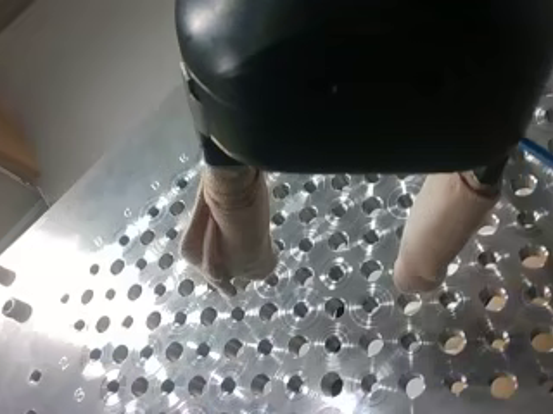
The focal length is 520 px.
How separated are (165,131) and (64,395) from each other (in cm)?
14.0

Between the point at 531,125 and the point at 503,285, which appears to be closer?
the point at 503,285

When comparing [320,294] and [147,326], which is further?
[147,326]

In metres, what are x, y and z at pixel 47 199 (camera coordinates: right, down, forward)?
(-0.605, -0.020, 1.441)

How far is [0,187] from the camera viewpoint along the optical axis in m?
1.384

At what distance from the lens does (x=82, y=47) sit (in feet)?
5.725

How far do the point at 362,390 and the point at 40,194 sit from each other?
4.751ft

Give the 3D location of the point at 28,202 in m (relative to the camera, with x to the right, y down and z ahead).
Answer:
(-0.657, -0.010, 1.449)

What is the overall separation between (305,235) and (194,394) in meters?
0.077

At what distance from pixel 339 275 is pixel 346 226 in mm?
21

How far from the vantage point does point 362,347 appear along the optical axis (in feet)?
0.609

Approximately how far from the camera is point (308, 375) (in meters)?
0.190

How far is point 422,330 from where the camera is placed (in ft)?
0.586

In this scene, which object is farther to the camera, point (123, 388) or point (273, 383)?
point (123, 388)

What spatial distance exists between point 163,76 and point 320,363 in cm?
140.1

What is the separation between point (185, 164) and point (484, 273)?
158mm

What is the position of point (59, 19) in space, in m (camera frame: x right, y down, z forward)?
(-0.753, -0.652, 1.911)

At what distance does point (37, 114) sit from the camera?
1.654 meters

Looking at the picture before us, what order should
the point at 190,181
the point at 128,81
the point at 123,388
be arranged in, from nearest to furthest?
the point at 123,388 → the point at 190,181 → the point at 128,81

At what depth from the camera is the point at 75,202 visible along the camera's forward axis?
0.296 meters

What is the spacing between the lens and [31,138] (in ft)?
5.239

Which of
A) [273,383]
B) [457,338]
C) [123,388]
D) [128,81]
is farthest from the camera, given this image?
[128,81]

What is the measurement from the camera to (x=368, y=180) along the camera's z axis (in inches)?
8.61
